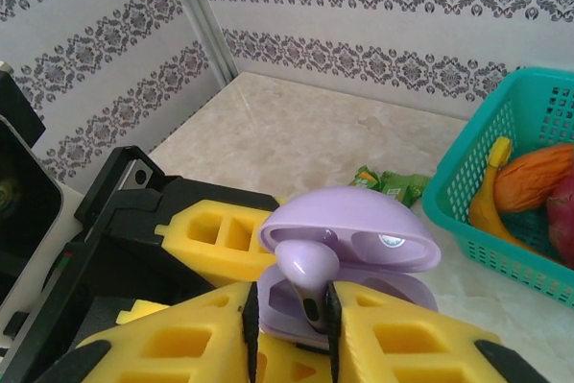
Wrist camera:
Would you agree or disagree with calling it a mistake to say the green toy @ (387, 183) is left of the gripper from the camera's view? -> agree
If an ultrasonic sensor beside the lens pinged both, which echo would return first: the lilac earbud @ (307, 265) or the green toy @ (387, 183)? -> the lilac earbud
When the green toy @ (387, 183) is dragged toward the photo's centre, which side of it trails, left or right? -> right
